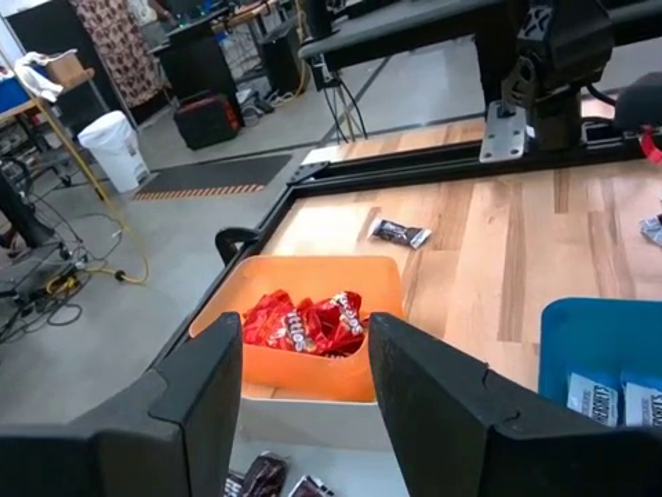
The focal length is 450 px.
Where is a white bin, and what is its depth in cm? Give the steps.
Position in the image: (106, 137)
Opposite edges: (95, 120), (141, 179)
Apparent size = √((141 - 95)² + (179 - 120)²) = 75 px
Physical size ≈ 63.0 cm
Distance = focal length × physical size / apparent size = 450 × 63.0 / 75 = 378.0 cm
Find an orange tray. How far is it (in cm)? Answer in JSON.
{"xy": [312, 276], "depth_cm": 47.7}
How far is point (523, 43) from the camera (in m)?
0.480
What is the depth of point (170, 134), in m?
5.256
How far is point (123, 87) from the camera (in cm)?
545.9
